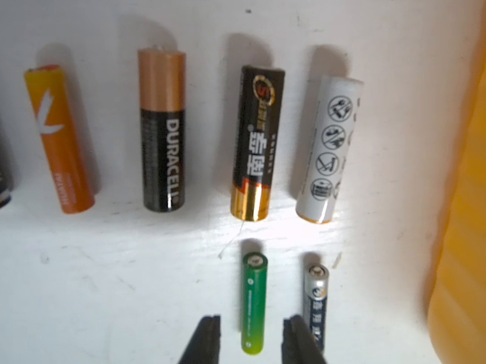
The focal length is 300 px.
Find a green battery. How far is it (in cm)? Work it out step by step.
Pixel: (254, 289)
Edge pixels: (253, 355), (255, 252)
Size in pixels = √((255 − 253)² + (355 − 252)²) = 103 px
Physical size ≈ 4.5 cm
Depth = focal length × physical size ÷ size in pixels = 300 × 4.5 ÷ 103 = 13.1 cm
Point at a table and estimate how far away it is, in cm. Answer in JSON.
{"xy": [13, 313], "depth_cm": 11.8}
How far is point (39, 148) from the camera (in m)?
0.100
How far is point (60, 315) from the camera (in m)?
0.121
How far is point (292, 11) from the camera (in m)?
0.097
